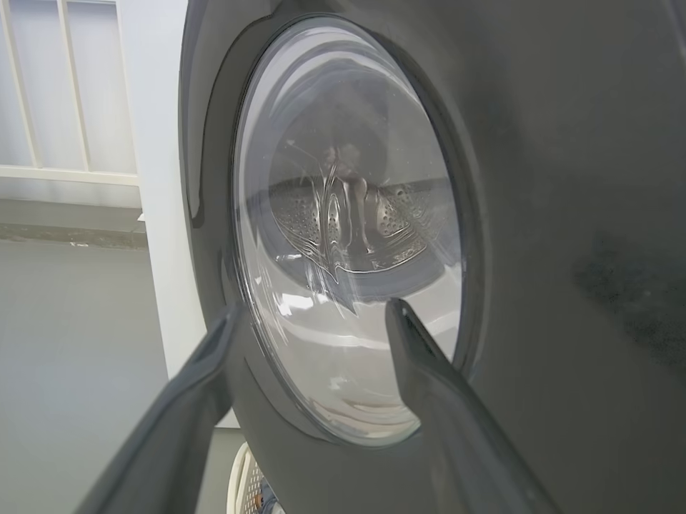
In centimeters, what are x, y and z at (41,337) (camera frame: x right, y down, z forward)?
(-70.0, 18.8, 78.5)

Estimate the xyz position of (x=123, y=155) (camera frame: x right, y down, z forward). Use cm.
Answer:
(-73.8, -33.9, 114.8)

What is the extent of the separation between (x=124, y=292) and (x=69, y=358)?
0.27m

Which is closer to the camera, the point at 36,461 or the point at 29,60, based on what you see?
the point at 36,461

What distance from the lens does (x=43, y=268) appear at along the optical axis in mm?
1031

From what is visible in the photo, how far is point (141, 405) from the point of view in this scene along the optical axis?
658 millimetres

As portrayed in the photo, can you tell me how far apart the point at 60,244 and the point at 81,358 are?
660 mm

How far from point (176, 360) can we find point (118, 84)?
94.3cm

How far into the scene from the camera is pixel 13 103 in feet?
3.41

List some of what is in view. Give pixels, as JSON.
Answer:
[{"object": "door", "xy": [586, 214]}]

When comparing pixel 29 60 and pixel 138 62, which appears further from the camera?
pixel 29 60

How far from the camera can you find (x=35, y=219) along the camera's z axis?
3.832 feet

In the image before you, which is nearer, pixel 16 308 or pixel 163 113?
pixel 163 113

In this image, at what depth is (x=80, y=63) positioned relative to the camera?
1.01 meters

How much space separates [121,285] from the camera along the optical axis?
3.287 ft

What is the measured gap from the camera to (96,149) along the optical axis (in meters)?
1.13

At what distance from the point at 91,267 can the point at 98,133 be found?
1.440 ft

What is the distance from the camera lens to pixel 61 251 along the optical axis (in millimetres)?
1139
